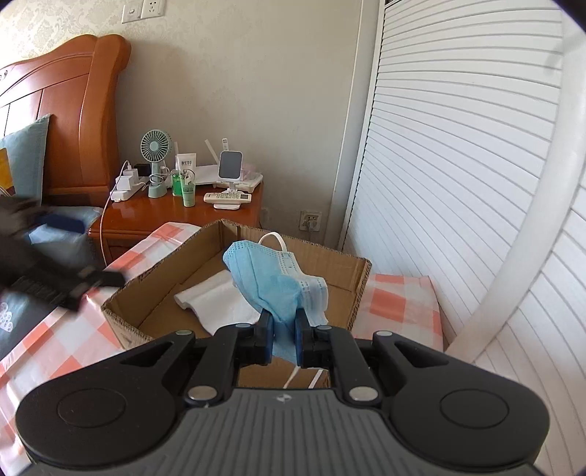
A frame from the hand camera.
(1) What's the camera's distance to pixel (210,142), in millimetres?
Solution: 909 millimetres
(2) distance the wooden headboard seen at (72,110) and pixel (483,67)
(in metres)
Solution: 1.108 metres
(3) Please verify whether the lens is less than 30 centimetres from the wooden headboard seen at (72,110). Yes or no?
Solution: no
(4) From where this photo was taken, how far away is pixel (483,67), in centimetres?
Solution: 26.7 centimetres
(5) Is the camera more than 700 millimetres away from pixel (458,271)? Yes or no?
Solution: no
